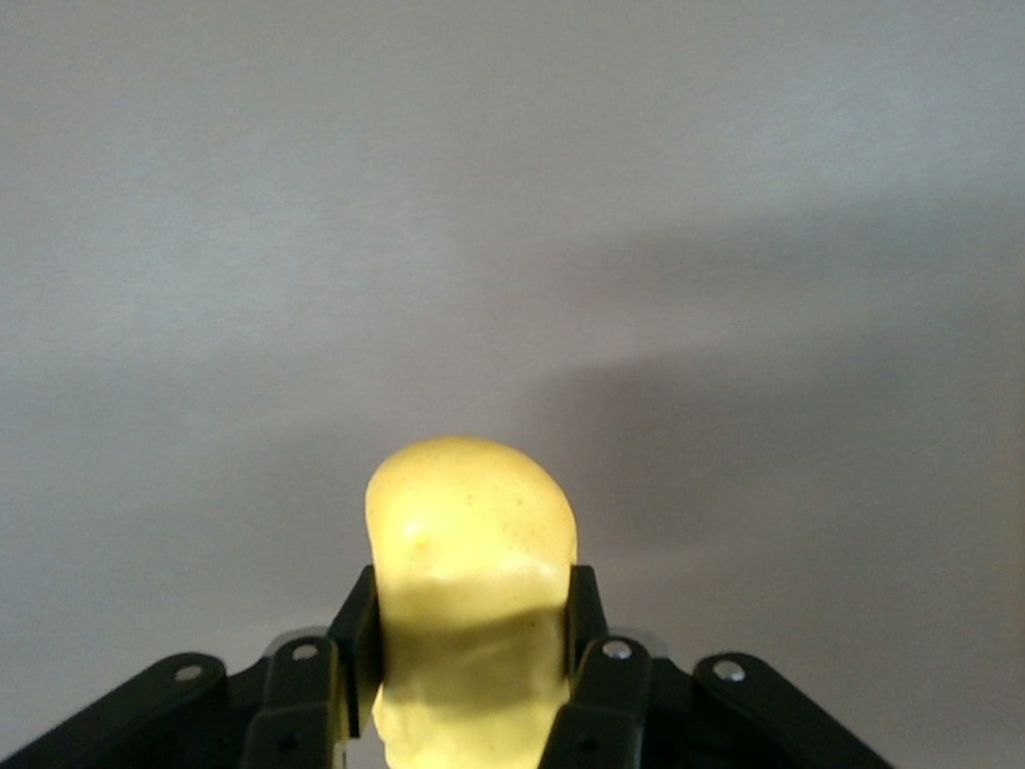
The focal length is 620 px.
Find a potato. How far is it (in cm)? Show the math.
Pixel: (471, 527)
Opposite edges: (380, 602), (564, 602)
Span in the image = 564 - 380 = 184 px
Real span ≈ 4.3 cm
Distance = focal length * real span / span in the image = 620 * 4.3 / 184 = 14.5 cm
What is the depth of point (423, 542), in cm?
13.9
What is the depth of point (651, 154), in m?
0.266
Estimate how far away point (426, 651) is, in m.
0.139
